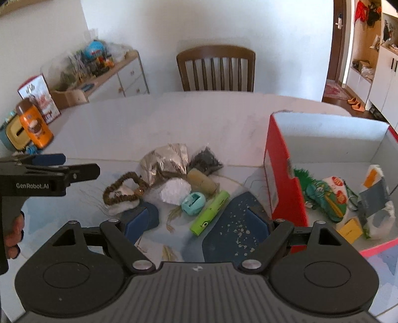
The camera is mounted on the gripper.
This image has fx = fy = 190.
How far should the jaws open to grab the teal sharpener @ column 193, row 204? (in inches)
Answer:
1.2 in
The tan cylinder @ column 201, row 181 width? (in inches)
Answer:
1.0 in
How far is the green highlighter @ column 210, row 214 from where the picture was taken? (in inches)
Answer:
10.3 in
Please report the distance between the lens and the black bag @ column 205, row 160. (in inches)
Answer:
12.6 in
